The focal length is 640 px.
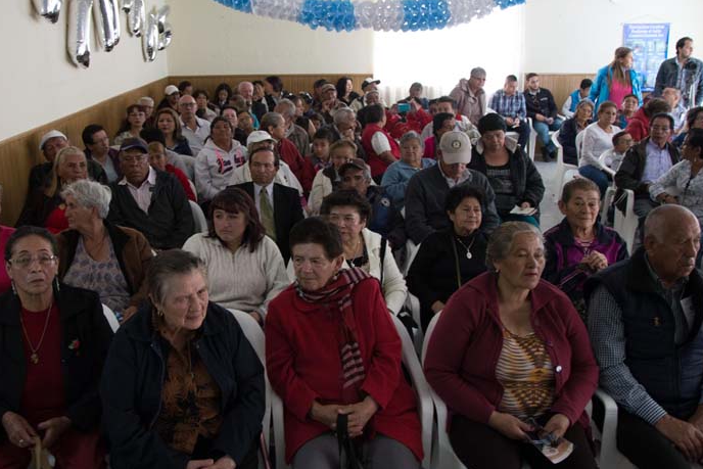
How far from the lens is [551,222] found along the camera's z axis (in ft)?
18.6

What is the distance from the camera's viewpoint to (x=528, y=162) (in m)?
4.00

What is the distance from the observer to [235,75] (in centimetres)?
1187

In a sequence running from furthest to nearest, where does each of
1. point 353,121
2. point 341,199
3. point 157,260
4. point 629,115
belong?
point 629,115 > point 353,121 > point 341,199 > point 157,260

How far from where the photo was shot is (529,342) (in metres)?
1.99

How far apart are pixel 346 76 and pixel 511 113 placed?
434cm

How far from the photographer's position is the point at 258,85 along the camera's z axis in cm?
881

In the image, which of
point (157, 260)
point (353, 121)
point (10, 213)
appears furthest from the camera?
point (353, 121)

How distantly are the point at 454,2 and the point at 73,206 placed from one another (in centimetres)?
414

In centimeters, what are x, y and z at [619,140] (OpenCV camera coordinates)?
(222, -78, 529)

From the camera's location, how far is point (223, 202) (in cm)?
258

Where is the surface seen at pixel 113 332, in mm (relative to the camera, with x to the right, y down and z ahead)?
(-791, 326, 2106)

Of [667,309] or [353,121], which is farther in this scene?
[353,121]

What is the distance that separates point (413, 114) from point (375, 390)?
5.32 metres

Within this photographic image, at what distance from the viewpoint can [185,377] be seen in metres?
1.87

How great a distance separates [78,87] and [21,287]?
151 inches

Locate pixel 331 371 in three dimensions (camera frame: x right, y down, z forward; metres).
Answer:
(-0.06, 0.44, 2.04)

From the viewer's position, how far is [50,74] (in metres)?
4.56

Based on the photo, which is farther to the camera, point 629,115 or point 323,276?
point 629,115

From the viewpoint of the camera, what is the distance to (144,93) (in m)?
8.36

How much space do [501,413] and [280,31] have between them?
10.9 m

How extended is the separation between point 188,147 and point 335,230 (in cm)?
359

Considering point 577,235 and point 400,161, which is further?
point 400,161
